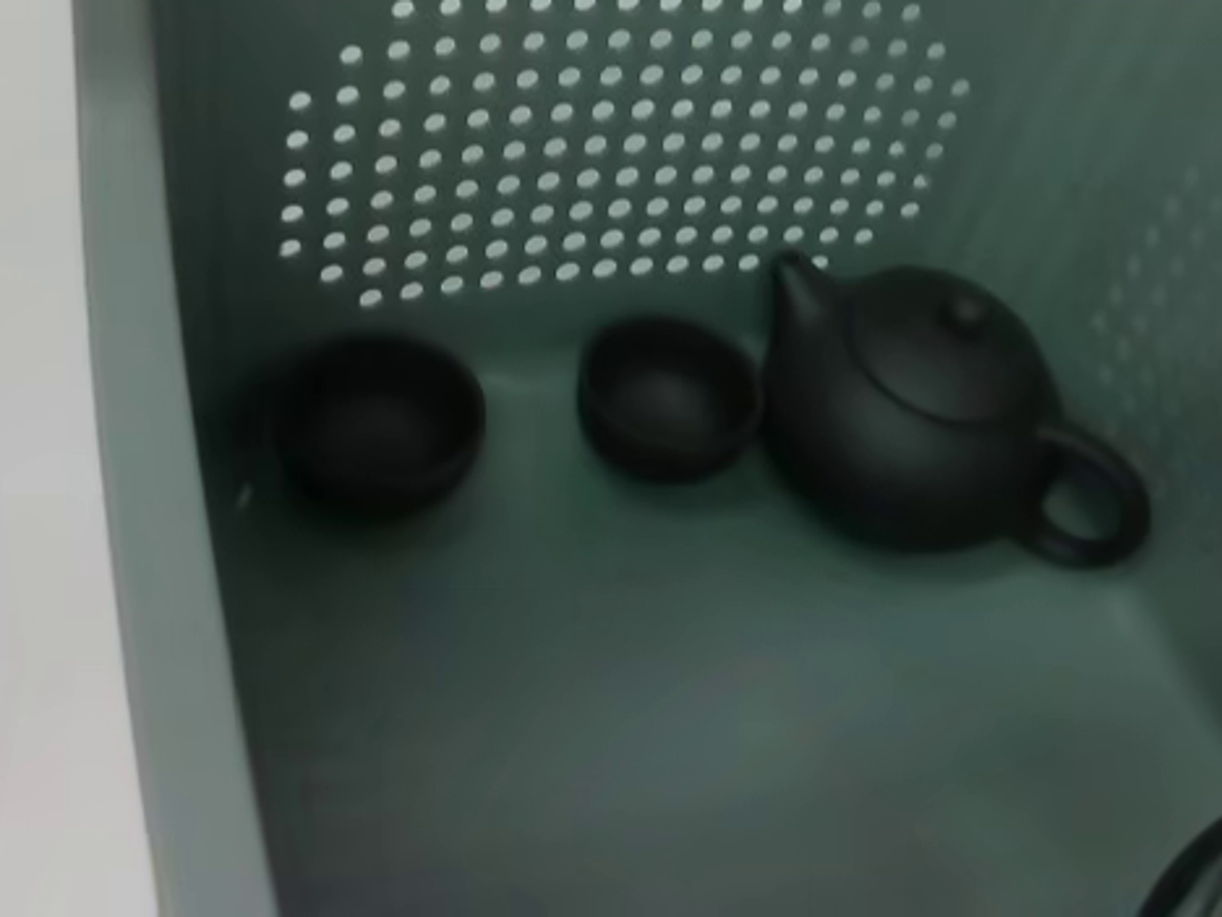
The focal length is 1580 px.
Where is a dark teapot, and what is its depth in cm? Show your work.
Position in the image: (915, 421)
Opposite edges: (946, 548), (971, 286)
Apparent size = sqrt((971 - 946)^2 + (548 - 286)^2) = 263 px
Physical size ≈ 6.8 cm
Depth = focal length * physical size / apparent size = 1580 * 6.8 / 263 = 40.9 cm
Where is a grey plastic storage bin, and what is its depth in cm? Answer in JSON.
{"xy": [1108, 92], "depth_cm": 39.0}
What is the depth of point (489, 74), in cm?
35.2
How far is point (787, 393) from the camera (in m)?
0.407
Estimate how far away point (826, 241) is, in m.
0.433
